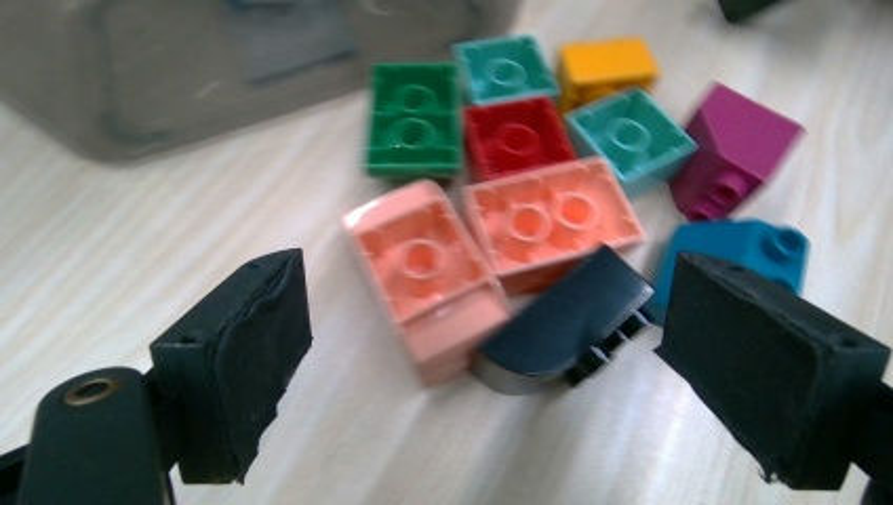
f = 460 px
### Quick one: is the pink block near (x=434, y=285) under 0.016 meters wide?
Nope.

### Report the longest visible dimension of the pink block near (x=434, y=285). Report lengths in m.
0.06

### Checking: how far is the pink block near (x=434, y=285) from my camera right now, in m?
0.14

